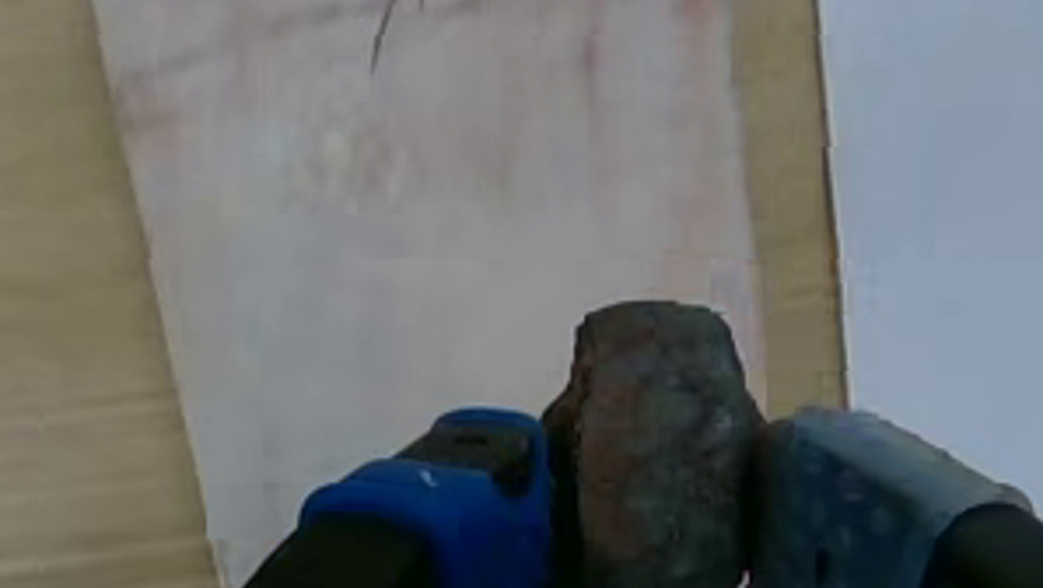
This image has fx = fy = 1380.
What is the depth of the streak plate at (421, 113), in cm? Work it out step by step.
True span ≈ 6.4 cm
Edges: (137, 198), (731, 81)
Apparent span = √((731 - 137)² + (198 - 81)²) = 605 px
Distance = focal length · true span / apparent span = 1380 · 6.4 / 605 = 14.6 cm
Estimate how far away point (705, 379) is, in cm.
13.4
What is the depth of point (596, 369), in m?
0.14
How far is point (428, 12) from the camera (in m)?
0.14
